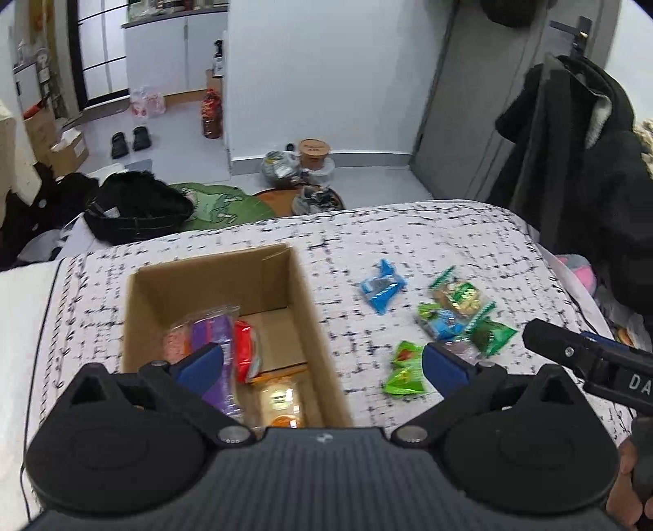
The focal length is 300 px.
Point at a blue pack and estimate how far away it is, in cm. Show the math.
Location: (382, 286)
Endpoints: (368, 303), (396, 270)
Span in the image = sqrt((396 - 368)^2 + (303 - 270)^2) = 43 px
Physical span: about 5.2 cm
Distance from the camera = focal length * physical span / span in the image = 300 * 5.2 / 43 = 36.3 cm
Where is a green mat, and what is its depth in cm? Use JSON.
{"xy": [220, 204], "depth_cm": 114.3}
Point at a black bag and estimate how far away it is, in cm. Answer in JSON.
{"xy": [139, 204], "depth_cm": 85.0}
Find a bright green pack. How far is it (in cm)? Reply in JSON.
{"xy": [404, 370], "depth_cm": 27.5}
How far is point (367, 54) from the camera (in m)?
1.032
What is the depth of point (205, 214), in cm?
109.9
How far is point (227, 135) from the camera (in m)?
1.232
